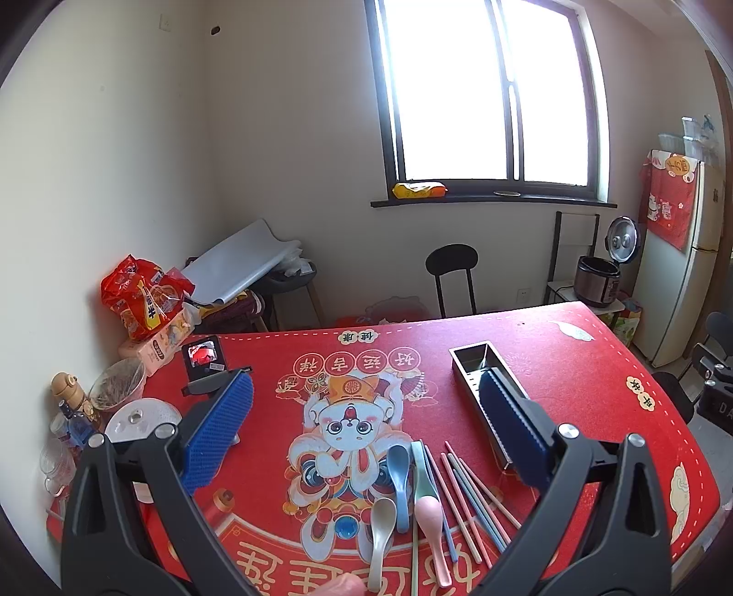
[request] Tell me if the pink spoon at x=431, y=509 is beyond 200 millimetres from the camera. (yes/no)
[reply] yes
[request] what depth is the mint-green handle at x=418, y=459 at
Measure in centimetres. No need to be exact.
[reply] 38
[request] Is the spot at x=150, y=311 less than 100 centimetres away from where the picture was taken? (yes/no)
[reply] yes
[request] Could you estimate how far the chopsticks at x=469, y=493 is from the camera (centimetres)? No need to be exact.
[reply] 32
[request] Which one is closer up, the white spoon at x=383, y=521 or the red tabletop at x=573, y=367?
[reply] white spoon
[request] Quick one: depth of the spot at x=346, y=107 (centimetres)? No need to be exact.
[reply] 111
